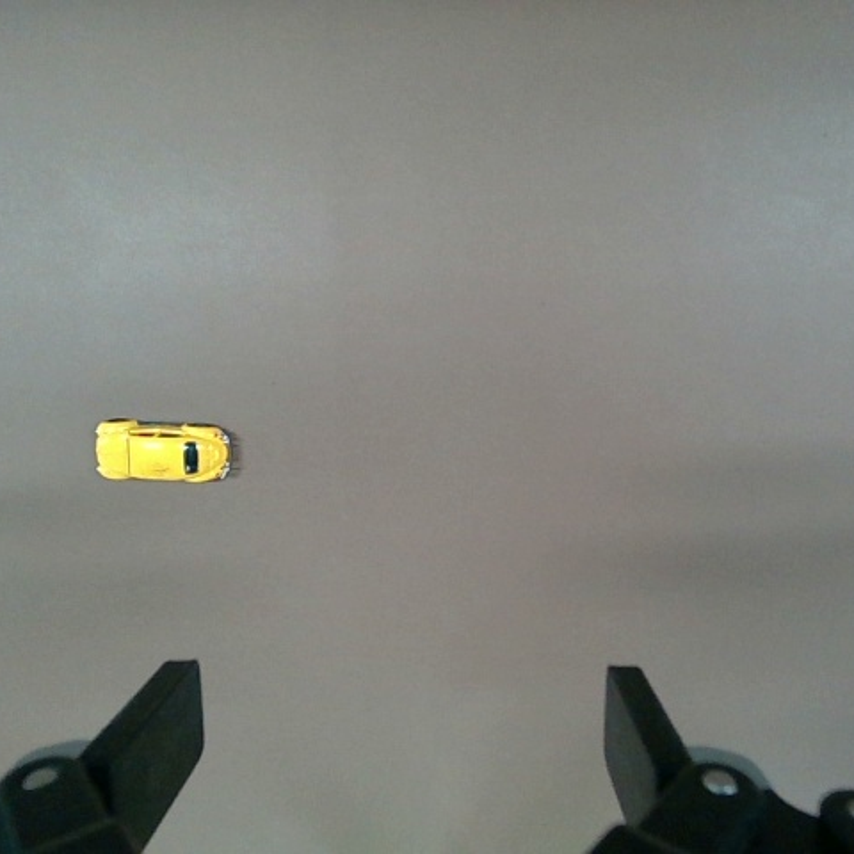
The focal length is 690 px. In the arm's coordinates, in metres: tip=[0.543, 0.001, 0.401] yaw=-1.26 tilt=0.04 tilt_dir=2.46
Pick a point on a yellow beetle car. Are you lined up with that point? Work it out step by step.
Yellow beetle car: at (136, 449)
Going straight down, the gripper lands at: (454, 435)
Offset right in the image ≈ -0.249 m
Offset up in the image ≈ -0.005 m
Image right, in the arm's axes = (cos(yaw), sin(yaw)) = (cos(-1.26), sin(-1.26)) = (0.306, -0.952)
Image up, in the arm's axes = (-sin(yaw), cos(yaw)) = (0.952, 0.306)
Move = offset right · image right + offset up · image up = -0.249 · (0.306, -0.952) + (-0.005) · (0.952, 0.306) = (-0.081, 0.236) m
Target = tip + move = (0.543, 0.001) + (-0.081, 0.236) = (0.462, 0.237) m
Distance to move = √((-0.081)² + 0.236²) = 0.250 m
Lined up (within 0.02 m)? 0.250 ≥ 0.02, so no
